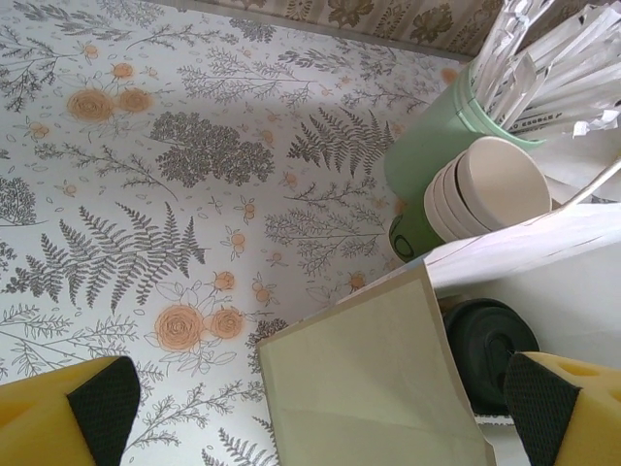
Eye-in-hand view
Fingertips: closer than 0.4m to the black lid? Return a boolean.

true

